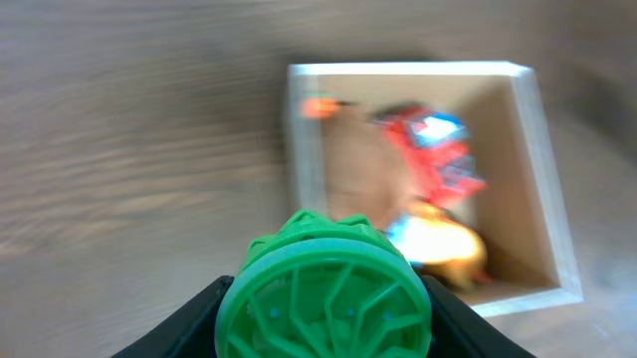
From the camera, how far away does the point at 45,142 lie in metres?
0.283

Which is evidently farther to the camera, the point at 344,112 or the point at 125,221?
the point at 125,221

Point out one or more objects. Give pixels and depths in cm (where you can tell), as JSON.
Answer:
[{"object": "box", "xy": [542, 149]}, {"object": "round green ribbed toy", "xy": [325, 292], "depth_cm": 7.3}]

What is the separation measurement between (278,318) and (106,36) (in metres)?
0.354

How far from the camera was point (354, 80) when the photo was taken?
0.255m

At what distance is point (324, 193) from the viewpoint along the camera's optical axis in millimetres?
248

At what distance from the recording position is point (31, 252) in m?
0.266

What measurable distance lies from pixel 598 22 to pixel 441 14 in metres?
0.236

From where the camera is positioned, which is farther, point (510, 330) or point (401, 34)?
point (401, 34)

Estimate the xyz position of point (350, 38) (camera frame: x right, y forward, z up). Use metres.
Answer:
(0.033, 0.360, 0.158)

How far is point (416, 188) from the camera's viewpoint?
27.7 centimetres

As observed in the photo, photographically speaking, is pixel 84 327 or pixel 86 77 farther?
pixel 86 77

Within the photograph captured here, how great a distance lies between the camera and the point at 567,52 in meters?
0.416

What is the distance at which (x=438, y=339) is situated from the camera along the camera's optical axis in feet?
0.247

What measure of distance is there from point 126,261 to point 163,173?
3.23 inches

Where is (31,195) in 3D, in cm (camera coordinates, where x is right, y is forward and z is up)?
(-24.8, 27.4, -1.3)

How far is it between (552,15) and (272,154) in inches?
16.44

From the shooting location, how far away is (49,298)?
0.860 feet
